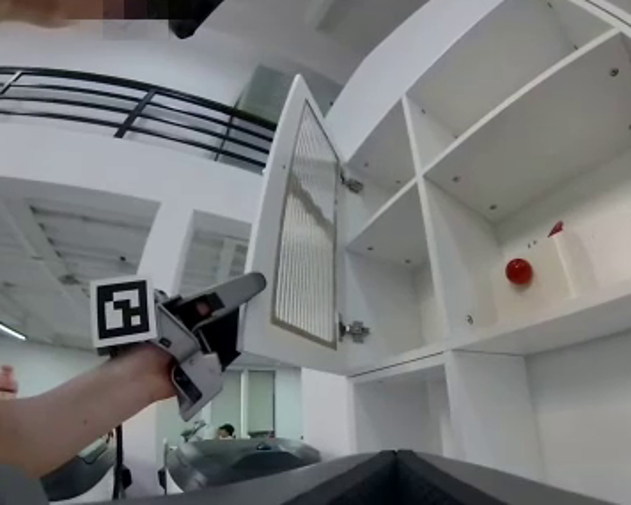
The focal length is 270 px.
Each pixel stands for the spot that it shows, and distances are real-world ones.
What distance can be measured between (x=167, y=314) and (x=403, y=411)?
19.89 inches

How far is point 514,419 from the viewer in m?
0.280

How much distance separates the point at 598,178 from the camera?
33.0cm

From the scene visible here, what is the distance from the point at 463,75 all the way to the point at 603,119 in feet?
1.194

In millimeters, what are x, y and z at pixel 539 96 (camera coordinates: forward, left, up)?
(292, -297, 252)

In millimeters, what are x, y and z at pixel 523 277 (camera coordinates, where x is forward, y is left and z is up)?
(237, -225, -17)

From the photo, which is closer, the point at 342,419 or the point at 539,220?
the point at 539,220

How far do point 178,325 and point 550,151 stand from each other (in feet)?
1.966

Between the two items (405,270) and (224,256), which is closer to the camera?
(405,270)

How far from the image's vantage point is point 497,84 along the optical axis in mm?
545

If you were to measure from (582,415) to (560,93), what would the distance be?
0.516 metres

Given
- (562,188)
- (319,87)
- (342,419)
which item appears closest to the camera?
(562,188)

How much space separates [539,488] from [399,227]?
0.588 m

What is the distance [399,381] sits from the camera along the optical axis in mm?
475

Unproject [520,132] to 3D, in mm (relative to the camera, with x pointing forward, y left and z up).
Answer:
(347, -306, 215)

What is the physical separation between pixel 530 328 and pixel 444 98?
63.3cm

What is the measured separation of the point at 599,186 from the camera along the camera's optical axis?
0.323 metres

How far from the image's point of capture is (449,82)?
58.2 cm

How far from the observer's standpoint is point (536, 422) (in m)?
0.296

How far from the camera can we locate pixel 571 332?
228 millimetres

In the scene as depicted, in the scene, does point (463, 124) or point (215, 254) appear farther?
point (215, 254)

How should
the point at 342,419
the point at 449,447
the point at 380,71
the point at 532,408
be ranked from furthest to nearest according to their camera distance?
1. the point at 380,71
2. the point at 342,419
3. the point at 449,447
4. the point at 532,408

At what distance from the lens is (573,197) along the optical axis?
37.1 centimetres
